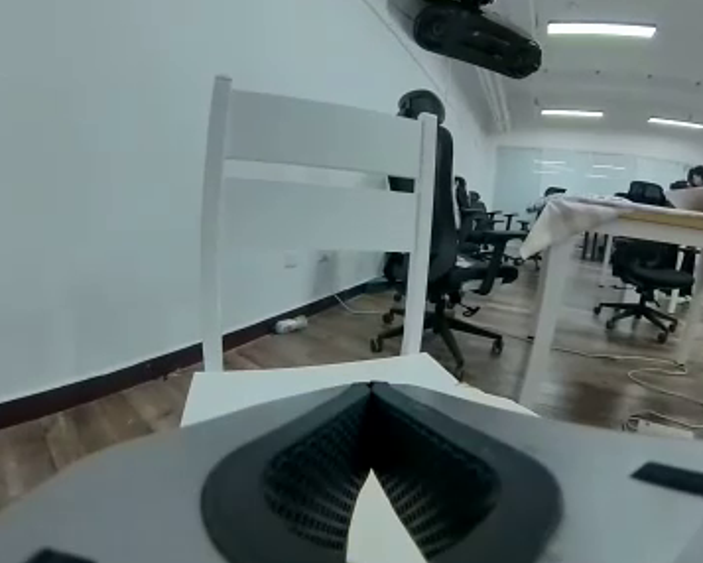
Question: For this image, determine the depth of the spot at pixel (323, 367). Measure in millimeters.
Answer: around 460mm

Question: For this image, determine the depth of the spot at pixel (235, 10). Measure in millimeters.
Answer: around 843mm

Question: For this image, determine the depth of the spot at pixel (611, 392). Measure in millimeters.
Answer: around 991mm

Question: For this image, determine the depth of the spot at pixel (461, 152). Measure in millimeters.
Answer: around 4114mm

